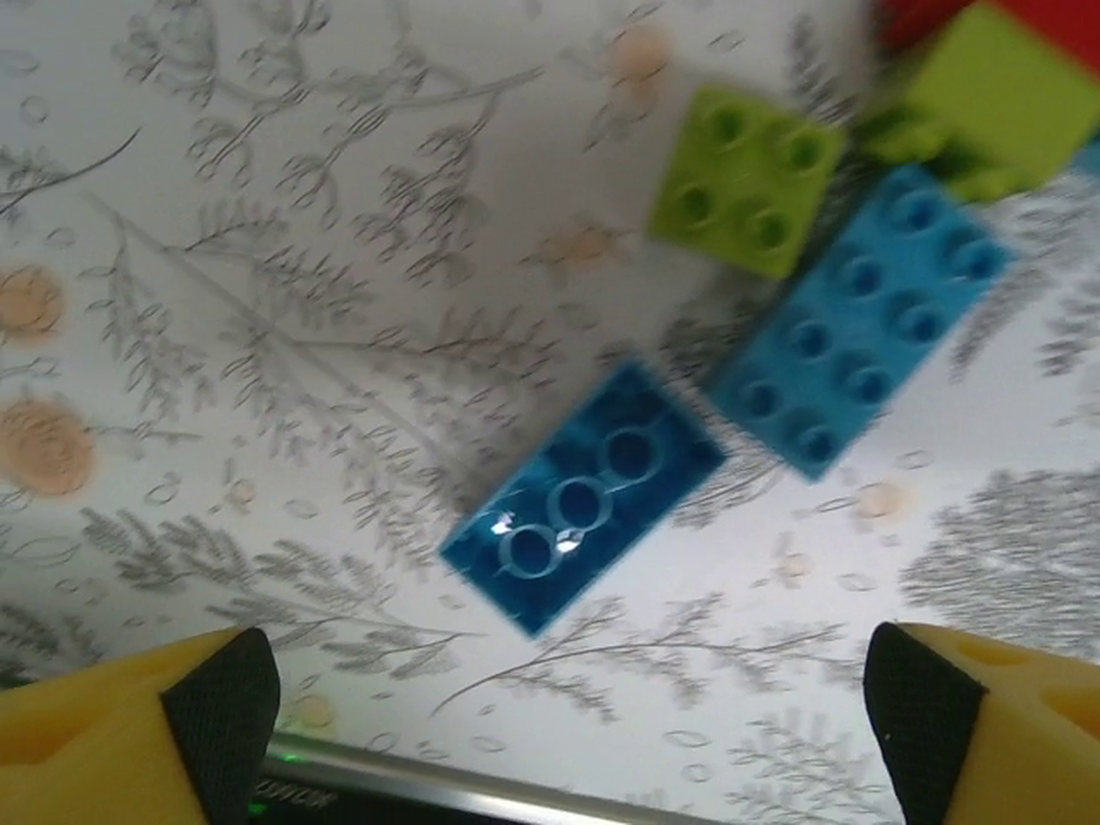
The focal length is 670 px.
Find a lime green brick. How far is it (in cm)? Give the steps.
Position in the image: (750, 171)
Endpoints: (720, 256), (774, 108)
Span in pixels = √((774 - 720)² + (256 - 108)²) = 158 px
Physical span ≈ 3.1 cm
Distance from the camera = focal length · physical span / span in pixels = 670 · 3.1 / 158 = 13.1 cm
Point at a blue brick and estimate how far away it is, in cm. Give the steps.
Position in the image: (631, 451)
Endpoints: (488, 595), (681, 404)
Span in pixels = √((681 - 488)² + (595 - 404)²) = 272 px
Physical span ≈ 6.3 cm
Distance from the camera = focal length · physical span / span in pixels = 670 · 6.3 / 272 = 15.5 cm
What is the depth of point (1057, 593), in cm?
17.0
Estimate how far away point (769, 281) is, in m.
0.160
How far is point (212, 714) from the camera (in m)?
0.079
